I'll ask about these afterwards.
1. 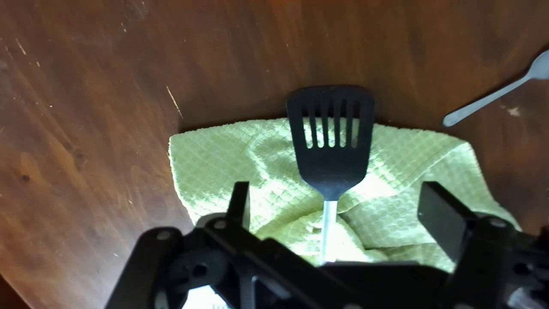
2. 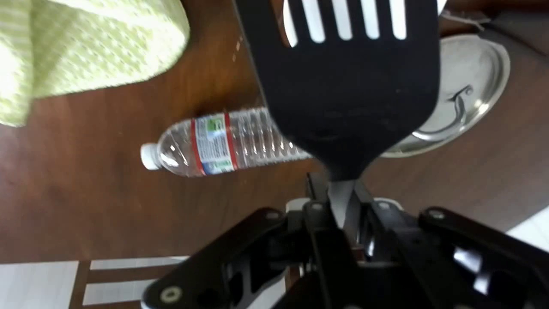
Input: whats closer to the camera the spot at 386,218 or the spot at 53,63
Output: The spot at 386,218
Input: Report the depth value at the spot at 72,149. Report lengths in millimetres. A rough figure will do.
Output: 363 millimetres
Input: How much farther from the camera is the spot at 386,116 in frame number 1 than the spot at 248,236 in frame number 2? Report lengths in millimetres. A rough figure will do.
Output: 215 millimetres
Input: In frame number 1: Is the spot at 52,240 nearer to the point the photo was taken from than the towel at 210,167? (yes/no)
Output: No
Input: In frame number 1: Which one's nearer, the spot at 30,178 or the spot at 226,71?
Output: The spot at 226,71
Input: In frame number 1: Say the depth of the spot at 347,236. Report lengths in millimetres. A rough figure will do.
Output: 344 millimetres
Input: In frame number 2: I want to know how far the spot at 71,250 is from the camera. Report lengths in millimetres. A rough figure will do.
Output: 536 millimetres
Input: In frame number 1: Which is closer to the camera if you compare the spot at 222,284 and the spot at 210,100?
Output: The spot at 222,284
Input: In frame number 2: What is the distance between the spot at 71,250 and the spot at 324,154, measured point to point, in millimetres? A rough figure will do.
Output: 572 millimetres
